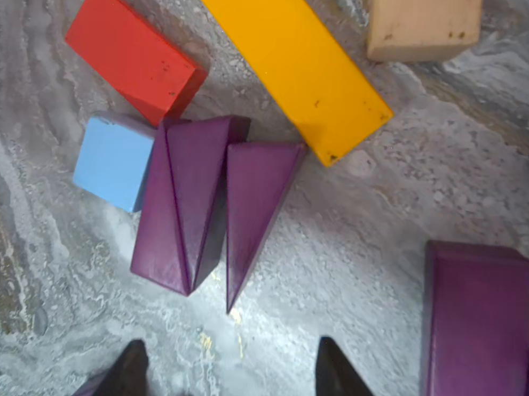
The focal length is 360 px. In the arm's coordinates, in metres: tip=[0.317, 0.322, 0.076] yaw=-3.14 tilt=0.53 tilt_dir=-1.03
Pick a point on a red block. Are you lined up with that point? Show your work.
Red block: pixel (120, 45)
Going straight down, the gripper lands at: (269, 278)
Error right in the image ≈ -0.062 m
Error up in the image ≈ 0.094 m
Image right, in the arm's axes = (cos(yaw), sin(yaw)) = (cos(-3.14), sin(-3.14)) = (-1.000, -0.002)
Image up, in the arm's axes = (-sin(yaw), cos(yaw)) = (0.002, -1.000)
Move = error right * image right + error up * image up = -0.062 * (-1.000, -0.002) + 0.094 * (0.002, -1.000) = (0.062, -0.094) m
Goal = tip + move = (0.317, 0.322) + (0.062, -0.094) = (0.379, 0.228) m
Distance to move = sqrt(0.062^2 + (-0.094)^2) = 0.113 m
Lined up (within 0.02 m)? 0.113 >= 0.02, so no
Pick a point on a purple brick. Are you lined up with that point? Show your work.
Purple brick: pixel (479, 280)
Going straight down, the gripper lands at: (269, 278)
Error right in the image ≈ 0.073 m
Error up in the image ≈ 0.013 m
Image right, in the arm's axes = (cos(yaw), sin(yaw)) = (cos(-3.14), sin(-3.14)) = (-1.000, -0.002)
Image up, in the arm's axes = (-sin(yaw), cos(yaw)) = (0.002, -1.000)
Move = error right * image right + error up * image up = 0.073 * (-1.000, -0.002) + 0.013 * (0.002, -1.000) = (-0.073, -0.013) m
Goal = tip + move = (0.317, 0.322) + (-0.073, -0.013) = (0.244, 0.309) m
Distance to move = sqrt((-0.073)^2 + (-0.013)^2) = 0.074 m
Lined up (within 0.02 m)? 0.074 >= 0.02, so no
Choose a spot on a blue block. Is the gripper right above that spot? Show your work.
Blue block: pixel (113, 160)
Going straight down, the gripper lands at: (269, 278)
Error right in the image ≈ -0.057 m
Error up in the image ≈ 0.048 m
Image right, in the arm's axes = (cos(yaw), sin(yaw)) = (cos(-3.14), sin(-3.14)) = (-1.000, -0.002)
Image up, in the arm's axes = (-sin(yaw), cos(yaw)) = (0.002, -1.000)
Move = error right * image right + error up * image up = -0.057 * (-1.000, -0.002) + 0.048 * (0.002, -1.000) = (0.057, -0.048) m
Goal = tip + move = (0.317, 0.322) + (0.057, -0.048) = (0.374, 0.274) m
Distance to move = sqrt(0.057^2 + (-0.048)^2) = 0.075 m
Lined up (within 0.02 m)? 0.075 >= 0.02, so no
